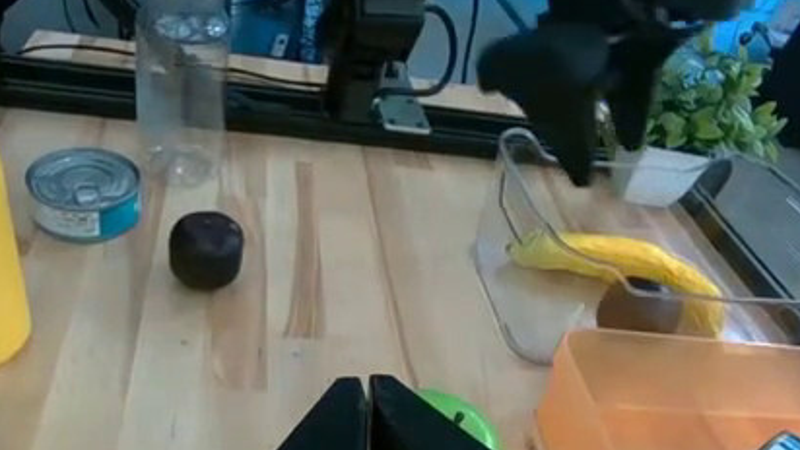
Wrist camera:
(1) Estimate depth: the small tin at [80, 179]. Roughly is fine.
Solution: 0.49 m
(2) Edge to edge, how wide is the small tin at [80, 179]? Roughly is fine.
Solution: 0.08 m
